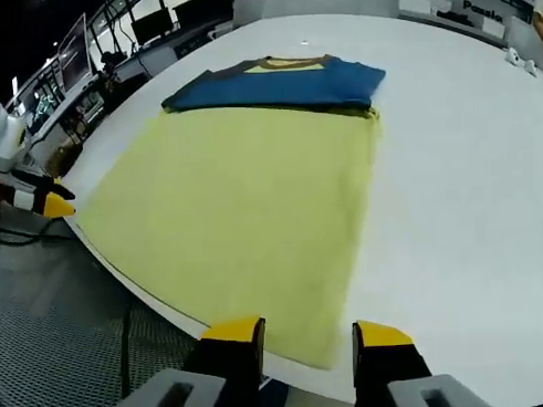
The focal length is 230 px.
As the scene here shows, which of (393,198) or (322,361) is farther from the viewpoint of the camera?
(393,198)

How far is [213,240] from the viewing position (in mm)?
180

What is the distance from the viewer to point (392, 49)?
38.0 centimetres

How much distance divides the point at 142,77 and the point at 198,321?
270.1cm

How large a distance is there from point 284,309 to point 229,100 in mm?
290

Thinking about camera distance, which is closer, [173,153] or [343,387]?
[343,387]

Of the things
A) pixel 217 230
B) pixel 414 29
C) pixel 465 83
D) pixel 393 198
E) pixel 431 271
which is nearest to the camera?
pixel 431 271

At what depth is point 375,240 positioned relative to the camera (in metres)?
0.148

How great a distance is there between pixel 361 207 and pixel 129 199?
0.250 meters

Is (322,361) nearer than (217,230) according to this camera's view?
Yes

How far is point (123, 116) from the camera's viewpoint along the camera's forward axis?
458mm

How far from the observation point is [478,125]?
0.193 meters

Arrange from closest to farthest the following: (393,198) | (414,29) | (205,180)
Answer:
(393,198) → (205,180) → (414,29)

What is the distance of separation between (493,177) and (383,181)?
12.5 cm

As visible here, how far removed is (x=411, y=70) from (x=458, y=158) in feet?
0.771

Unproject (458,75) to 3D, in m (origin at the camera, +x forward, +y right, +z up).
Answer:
(0.279, 0.333, 0.249)

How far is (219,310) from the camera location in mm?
145

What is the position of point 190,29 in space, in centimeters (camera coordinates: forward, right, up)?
(176.0, -87.6, 173.9)

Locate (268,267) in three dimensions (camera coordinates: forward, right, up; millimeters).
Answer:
(156, -3, -43)

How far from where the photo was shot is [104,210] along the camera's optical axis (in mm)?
249

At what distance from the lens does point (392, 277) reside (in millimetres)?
130

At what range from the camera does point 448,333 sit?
9.6cm

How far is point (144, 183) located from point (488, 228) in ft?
1.157
